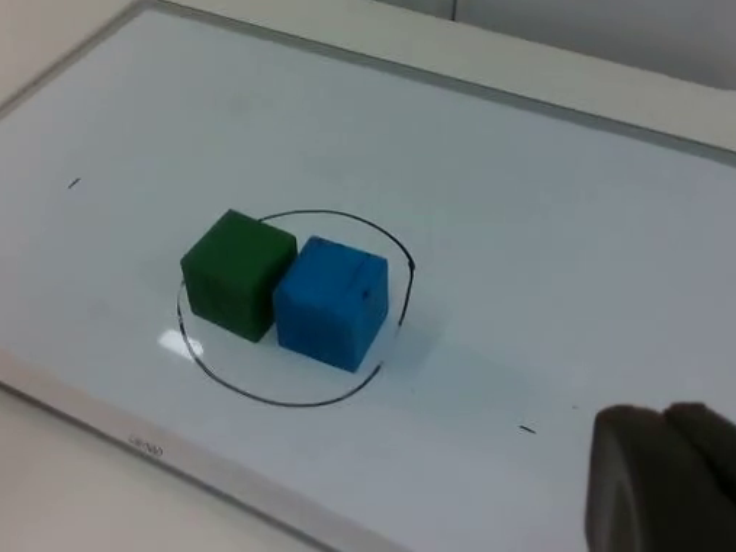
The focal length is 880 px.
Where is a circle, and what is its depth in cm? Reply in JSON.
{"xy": [263, 371], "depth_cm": 50.5}
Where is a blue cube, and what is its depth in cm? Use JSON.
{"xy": [330, 298], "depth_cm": 47.5}
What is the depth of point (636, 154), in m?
0.628
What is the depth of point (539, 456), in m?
0.459
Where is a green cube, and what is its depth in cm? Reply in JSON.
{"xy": [234, 269], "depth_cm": 49.5}
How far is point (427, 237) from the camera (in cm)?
57.7
